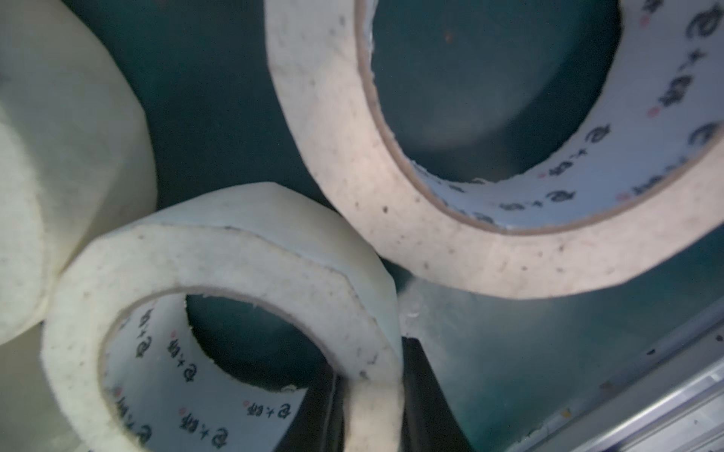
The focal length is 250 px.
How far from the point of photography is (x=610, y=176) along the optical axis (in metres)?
0.068

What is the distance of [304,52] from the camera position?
55 millimetres

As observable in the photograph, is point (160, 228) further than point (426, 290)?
No

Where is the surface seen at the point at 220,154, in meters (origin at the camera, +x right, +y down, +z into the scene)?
(-0.051, -0.022, 0.093)

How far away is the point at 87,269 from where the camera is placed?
69 mm

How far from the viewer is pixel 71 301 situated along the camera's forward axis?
7.2 centimetres

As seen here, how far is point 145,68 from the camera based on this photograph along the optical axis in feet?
0.275

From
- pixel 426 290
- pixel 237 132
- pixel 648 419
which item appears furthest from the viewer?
pixel 648 419

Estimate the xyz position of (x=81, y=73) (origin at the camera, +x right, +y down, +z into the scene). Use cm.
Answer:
(-8.0, -3.9, 7.2)

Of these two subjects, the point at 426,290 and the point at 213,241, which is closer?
the point at 213,241

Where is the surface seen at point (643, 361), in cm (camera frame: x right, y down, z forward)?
(13.8, 6.4, 12.3)

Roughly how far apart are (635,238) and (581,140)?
0.035 m

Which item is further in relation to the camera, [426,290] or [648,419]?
[648,419]

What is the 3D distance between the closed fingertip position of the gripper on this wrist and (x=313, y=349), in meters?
0.035

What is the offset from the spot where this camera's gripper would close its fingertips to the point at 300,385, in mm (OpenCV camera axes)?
(-30, 27, 33)

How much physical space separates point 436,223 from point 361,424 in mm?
60

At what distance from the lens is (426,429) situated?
0.061m

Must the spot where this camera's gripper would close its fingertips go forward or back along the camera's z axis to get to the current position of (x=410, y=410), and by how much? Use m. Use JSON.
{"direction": "back", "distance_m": 0.027}

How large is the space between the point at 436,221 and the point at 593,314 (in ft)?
0.348

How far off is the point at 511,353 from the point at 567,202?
0.083m

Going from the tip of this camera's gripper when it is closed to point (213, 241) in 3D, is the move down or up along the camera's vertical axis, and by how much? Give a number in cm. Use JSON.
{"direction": "up", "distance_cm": 4.6}

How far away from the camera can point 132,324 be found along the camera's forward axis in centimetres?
8.4

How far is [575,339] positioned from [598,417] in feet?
0.193

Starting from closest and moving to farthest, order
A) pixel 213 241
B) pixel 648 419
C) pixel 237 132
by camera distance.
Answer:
pixel 213 241
pixel 237 132
pixel 648 419

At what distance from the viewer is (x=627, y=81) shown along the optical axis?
2.99 inches

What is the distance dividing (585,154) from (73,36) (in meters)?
0.156

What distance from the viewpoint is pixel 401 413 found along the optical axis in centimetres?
7.3
